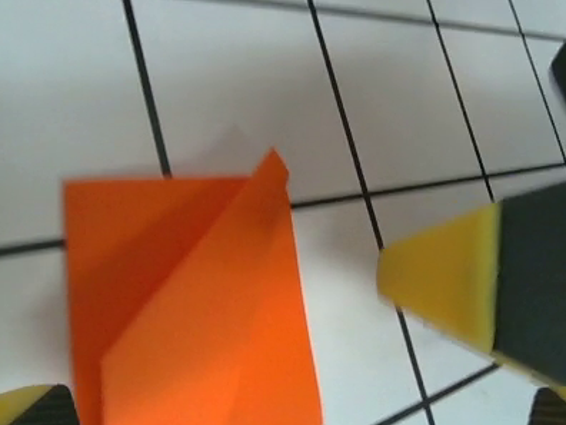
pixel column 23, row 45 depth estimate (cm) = 19.9
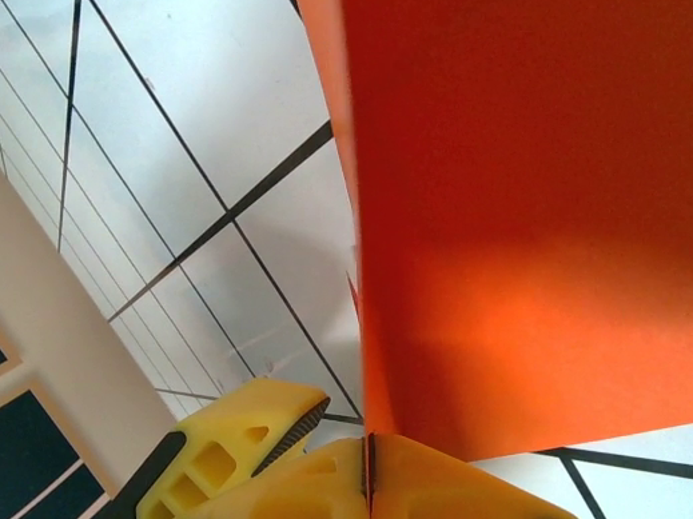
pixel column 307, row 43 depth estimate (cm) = 12.3
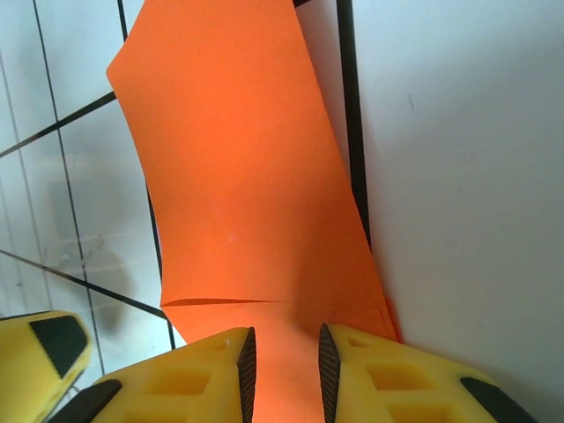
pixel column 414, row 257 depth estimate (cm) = 7.6
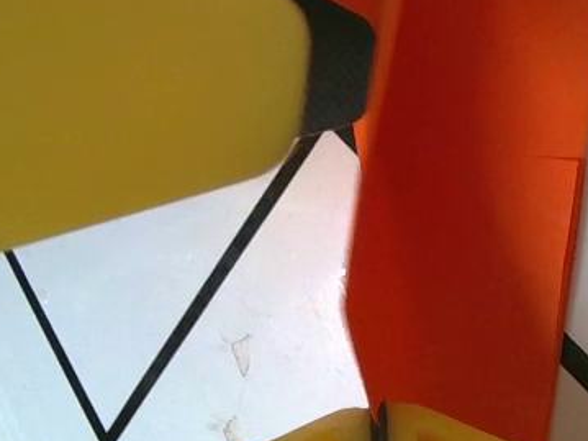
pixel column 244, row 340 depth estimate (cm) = 13.5
